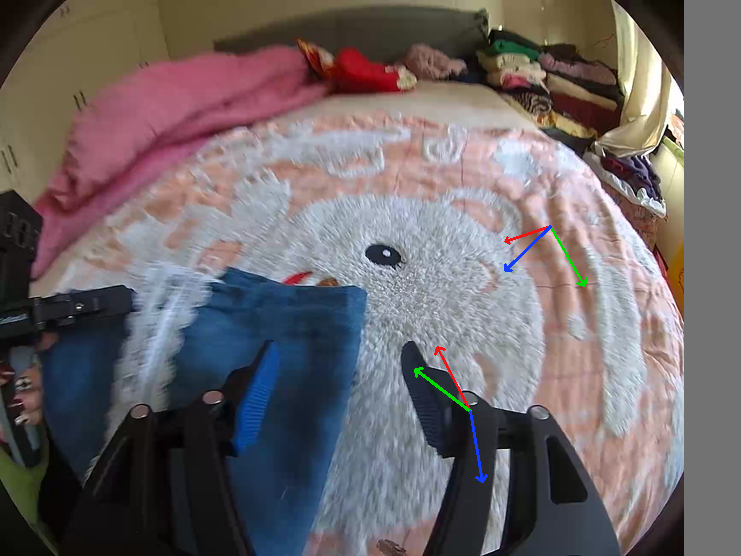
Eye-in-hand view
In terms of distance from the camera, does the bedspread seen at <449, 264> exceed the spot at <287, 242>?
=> no
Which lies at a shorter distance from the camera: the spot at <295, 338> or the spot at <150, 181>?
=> spot at <295, 338>
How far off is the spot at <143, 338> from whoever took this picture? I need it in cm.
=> 13.7
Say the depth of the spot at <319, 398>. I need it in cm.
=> 12.7
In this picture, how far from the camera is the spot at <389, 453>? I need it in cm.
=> 11.4
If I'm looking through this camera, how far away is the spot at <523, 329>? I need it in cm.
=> 14.3
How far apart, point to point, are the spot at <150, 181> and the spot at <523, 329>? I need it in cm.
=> 75.5
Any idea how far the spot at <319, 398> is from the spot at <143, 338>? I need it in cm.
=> 12.3
